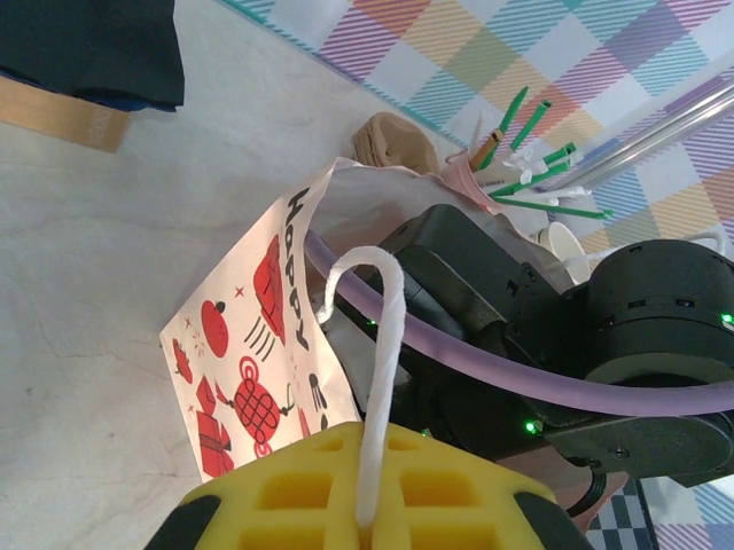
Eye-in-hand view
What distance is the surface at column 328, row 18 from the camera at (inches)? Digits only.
25.1
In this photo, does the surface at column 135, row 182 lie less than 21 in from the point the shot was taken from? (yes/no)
Yes.
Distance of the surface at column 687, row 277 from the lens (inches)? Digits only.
6.4
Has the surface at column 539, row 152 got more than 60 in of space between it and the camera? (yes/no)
No.
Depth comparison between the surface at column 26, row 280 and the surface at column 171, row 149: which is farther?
surface at column 171, row 149
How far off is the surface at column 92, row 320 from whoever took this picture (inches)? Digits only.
13.4
